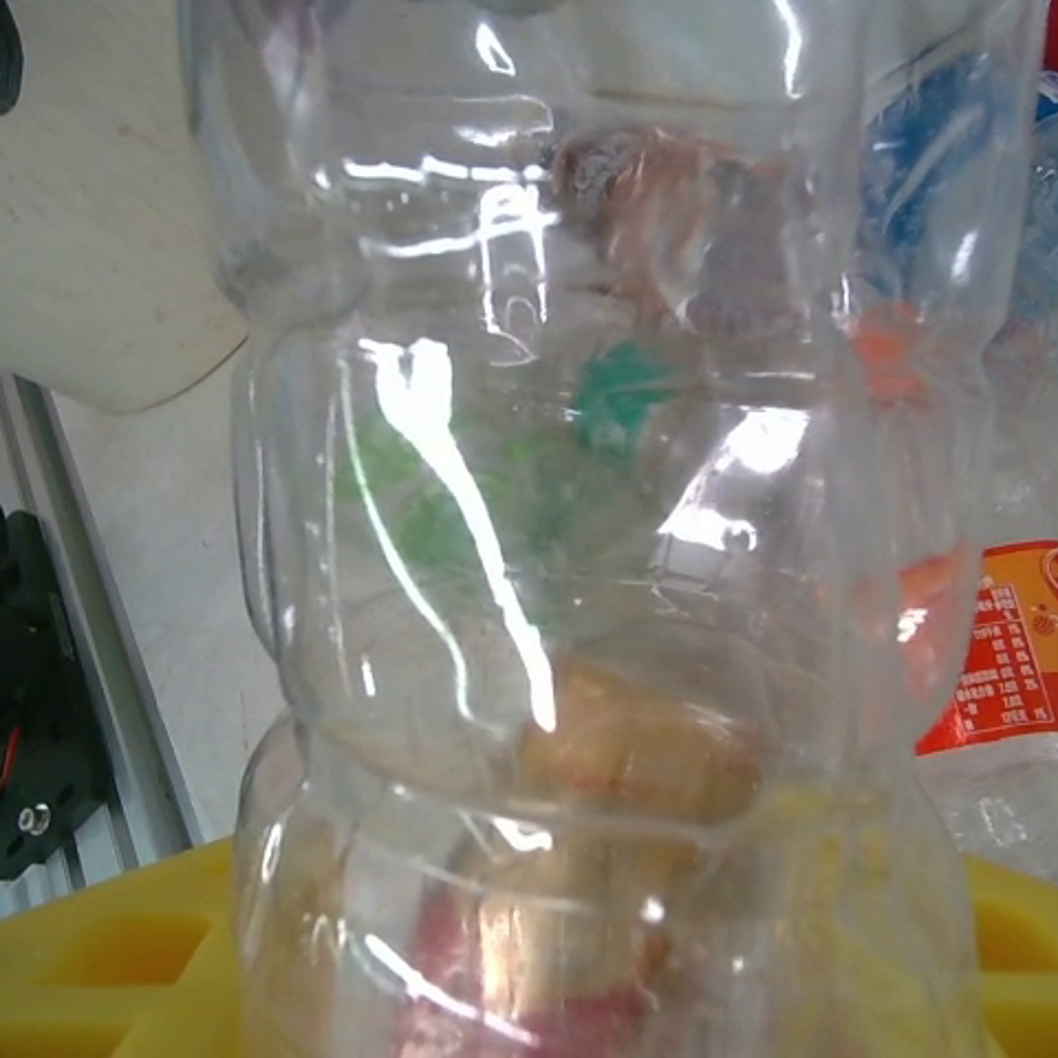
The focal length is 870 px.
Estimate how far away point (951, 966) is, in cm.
6.3
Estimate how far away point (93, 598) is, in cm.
43.2
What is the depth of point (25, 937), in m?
0.07
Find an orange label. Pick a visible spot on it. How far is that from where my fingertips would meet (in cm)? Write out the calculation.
Where the fingertips would meet: pixel (548, 858), depth ≈ 9.3 cm
Orange label: pixel (1037, 677), depth ≈ 17.3 cm
Forward = object depth − fingertip depth = 17.3 − 9.3 = 8.0 cm
Right of the fingertips ≈ 10.0 cm
Down from the fingertips ≈ -0.6 cm
Distance = √(forward² + right² + down²) = √(8.0² + 10.0² + (-0.6)²) = 12.8 cm
